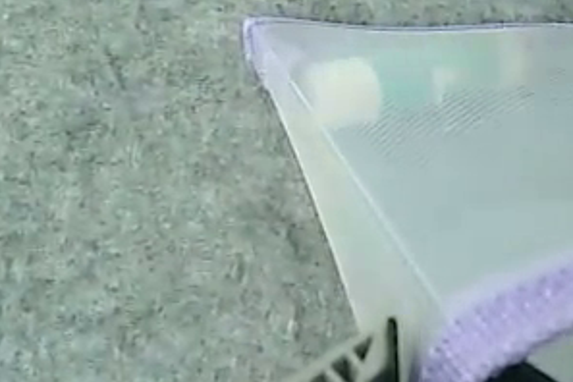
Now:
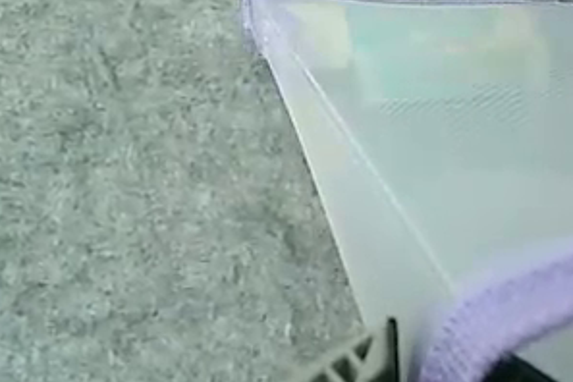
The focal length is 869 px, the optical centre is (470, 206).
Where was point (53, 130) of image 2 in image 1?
[59, 129]
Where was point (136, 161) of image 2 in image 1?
[141, 160]
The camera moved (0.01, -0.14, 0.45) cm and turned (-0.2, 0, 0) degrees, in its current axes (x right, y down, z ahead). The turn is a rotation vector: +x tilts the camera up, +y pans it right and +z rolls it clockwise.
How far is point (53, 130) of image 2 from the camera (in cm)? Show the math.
Match in image 1: (59, 129)
Lens distortion: small
Without the rotation = (59, 129) rotated by (0.2, 0, 0) degrees = (59, 126)
Parallax in x = 59 - 53 = 6 px, too small to triangulate
Depth by eye: about 28.0 cm
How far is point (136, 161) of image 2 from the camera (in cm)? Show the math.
Match in image 1: (141, 160)
Lens distortion: small
Without the rotation = (141, 160) rotated by (0.2, 0, 0) degrees = (141, 157)
Parallax in x = 141 - 136 = 5 px, too small to triangulate
Depth by eye: about 28.2 cm
